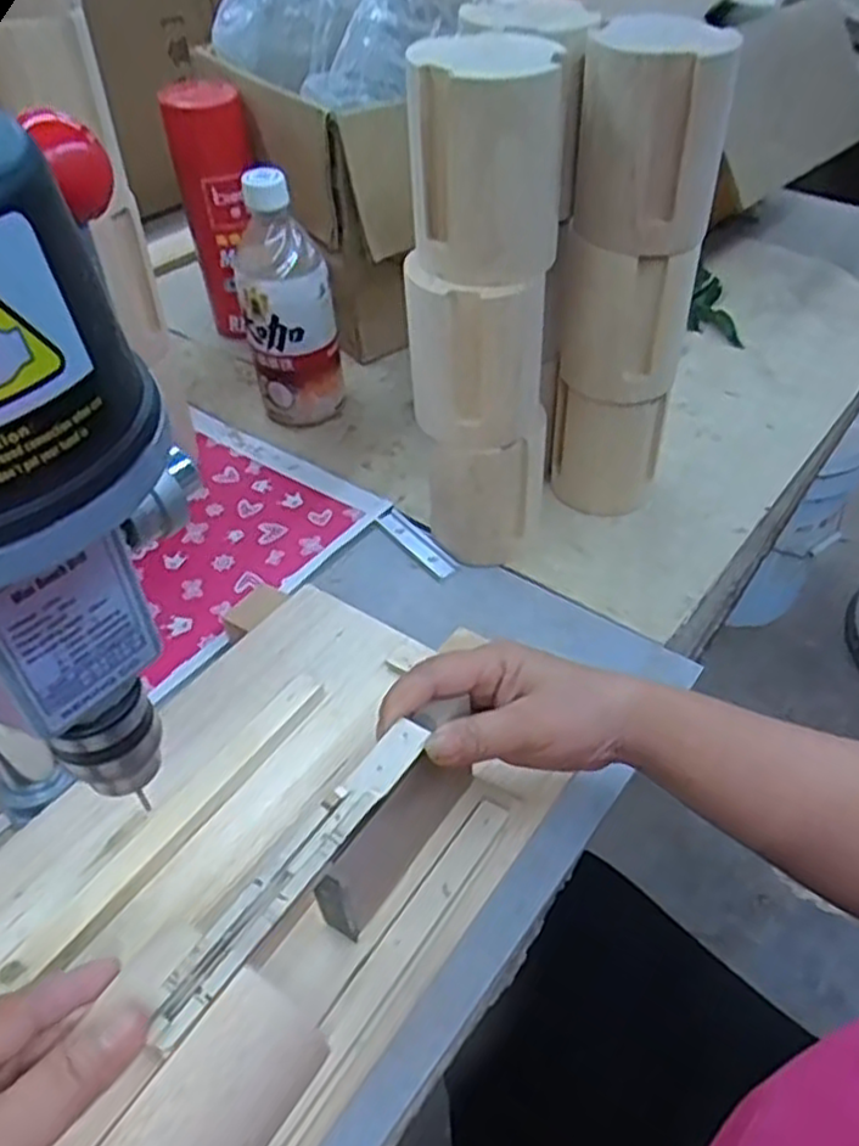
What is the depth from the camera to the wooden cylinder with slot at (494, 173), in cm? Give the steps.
Edge pixels: (486, 32), (492, 285)
Actual size parallel to the image plane ≈ 13.2 cm
Apparent size = √((492 - 486)² + (285 - 32)²) = 253 px
Focal length ≈ 830 px
Distance = focal length · actual size / apparent size = 830 · 13.2 / 253 = 43.3 cm
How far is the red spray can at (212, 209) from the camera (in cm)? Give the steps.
Edge pixels: (182, 79), (243, 338)
Actual size parallel to the image plane ≈ 23.0 cm
Apparent size = √((243 - 182)² + (338 - 79)²) = 266 px
Distance = focal length · actual size / apparent size = 830 · 23.0 / 266 = 71.8 cm
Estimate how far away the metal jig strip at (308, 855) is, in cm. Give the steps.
Edge pixels: (467, 700), (162, 1057)
Actual size parallel to the image plane ≈ 18.0 cm
Apparent size = √((467 - 162)² + (1057 - 700)²) = 470 px
Distance = focal length · actual size / apparent size = 830 · 18.0 / 470 = 31.8 cm
